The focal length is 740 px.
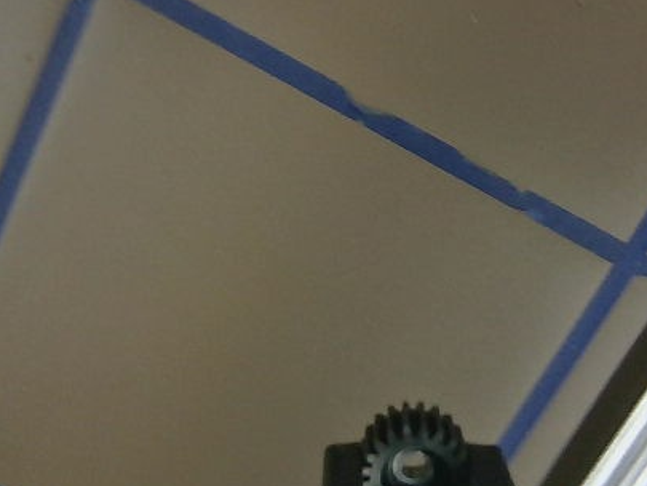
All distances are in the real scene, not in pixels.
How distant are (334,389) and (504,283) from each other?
8.7 cm

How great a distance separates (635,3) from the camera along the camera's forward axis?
273 millimetres

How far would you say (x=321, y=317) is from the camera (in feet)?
1.045

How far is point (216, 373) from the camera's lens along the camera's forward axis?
330mm

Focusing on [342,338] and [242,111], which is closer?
[242,111]

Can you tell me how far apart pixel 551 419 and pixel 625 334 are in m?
0.049

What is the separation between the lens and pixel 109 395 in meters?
0.338

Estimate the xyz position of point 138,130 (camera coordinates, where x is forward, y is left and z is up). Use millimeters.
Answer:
(303, 75, 46)

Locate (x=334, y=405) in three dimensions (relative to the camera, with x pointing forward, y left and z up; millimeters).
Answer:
(330, -5, -72)

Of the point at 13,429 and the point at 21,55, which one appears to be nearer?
the point at 21,55

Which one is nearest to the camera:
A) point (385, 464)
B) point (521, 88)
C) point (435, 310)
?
point (385, 464)

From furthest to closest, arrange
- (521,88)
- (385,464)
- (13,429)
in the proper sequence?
1. (13,429)
2. (521,88)
3. (385,464)

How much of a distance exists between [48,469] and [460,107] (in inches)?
9.76

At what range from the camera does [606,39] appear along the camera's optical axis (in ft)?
0.910

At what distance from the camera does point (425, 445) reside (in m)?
0.145

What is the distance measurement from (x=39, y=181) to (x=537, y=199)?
20.5 centimetres

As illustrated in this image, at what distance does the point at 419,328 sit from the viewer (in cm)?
31.6

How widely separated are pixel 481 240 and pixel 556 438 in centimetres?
9.7

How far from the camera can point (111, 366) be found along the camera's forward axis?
334 millimetres

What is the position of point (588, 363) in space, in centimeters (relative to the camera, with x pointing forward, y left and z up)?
(31.4, -11.3, -5.2)

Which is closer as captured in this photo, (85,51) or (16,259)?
(85,51)

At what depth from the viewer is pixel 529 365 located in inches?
12.44

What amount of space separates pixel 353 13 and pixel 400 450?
7.39 inches
